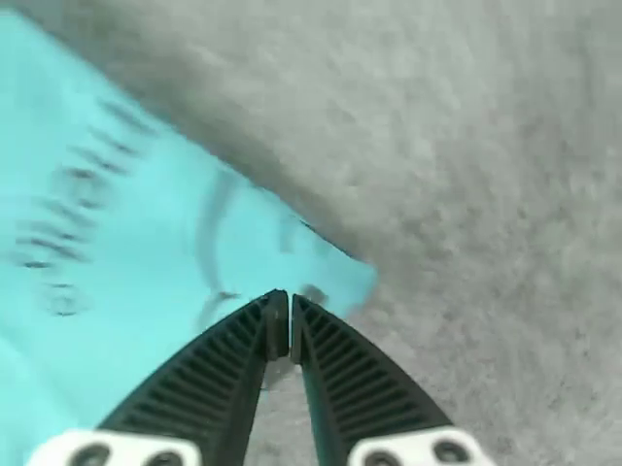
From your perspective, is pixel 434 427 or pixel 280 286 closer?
pixel 434 427

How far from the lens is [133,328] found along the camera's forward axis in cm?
17.0

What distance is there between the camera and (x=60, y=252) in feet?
0.519

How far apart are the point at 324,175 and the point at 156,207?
2.41 inches

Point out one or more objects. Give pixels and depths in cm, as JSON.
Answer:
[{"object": "teal shirt", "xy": [118, 223], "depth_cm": 15.7}]

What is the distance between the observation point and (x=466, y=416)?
201 mm

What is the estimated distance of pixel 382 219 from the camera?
0.168 metres

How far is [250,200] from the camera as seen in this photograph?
159 mm

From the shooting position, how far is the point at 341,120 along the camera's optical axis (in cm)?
15.6

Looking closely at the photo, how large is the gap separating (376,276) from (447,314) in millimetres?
36

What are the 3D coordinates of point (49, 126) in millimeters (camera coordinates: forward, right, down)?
(145, -89, -35)

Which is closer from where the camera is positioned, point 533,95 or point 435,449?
point 435,449

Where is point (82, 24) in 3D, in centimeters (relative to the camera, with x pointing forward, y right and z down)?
(13.8, -7.5, -6.6)

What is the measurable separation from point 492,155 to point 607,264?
0.072 metres

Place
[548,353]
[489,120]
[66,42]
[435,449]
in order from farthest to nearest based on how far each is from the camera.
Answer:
[548,353] > [489,120] > [66,42] > [435,449]

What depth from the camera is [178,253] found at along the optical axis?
163mm

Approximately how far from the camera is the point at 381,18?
0.480 ft

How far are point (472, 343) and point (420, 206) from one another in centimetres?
6.7
